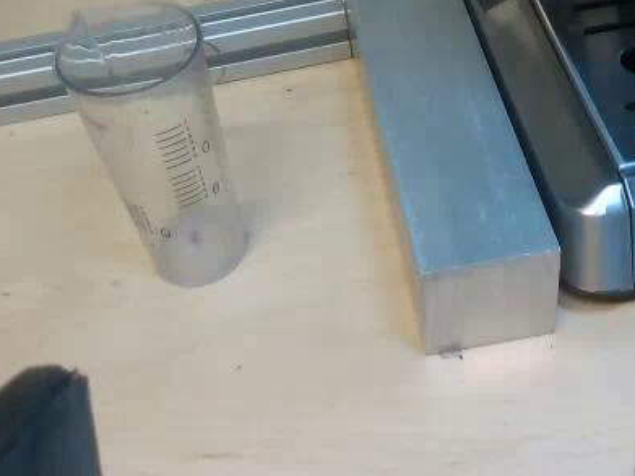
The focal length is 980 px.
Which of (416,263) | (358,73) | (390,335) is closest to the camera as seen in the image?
(416,263)

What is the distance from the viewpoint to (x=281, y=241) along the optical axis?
427 millimetres

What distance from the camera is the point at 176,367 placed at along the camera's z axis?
1.282 ft

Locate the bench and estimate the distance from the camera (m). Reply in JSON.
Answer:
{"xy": [289, 406], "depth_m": 0.372}

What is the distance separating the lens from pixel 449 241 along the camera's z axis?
35.1cm

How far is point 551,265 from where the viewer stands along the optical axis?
0.349 meters

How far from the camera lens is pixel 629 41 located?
39.6 cm

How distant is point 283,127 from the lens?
476 millimetres

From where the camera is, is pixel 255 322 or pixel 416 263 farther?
pixel 255 322

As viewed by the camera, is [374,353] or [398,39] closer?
[374,353]

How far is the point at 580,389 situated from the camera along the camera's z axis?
1.188ft

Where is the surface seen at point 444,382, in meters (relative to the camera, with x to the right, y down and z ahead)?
(0.048, 0.054, 0.371)

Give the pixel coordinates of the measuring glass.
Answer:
(159, 155)

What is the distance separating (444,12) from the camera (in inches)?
17.17

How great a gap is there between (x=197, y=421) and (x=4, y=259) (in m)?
0.130

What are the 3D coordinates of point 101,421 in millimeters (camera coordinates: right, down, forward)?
(-82, 69, 379)

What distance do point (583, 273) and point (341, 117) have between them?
6.17 inches

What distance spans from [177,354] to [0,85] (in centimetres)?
18.1
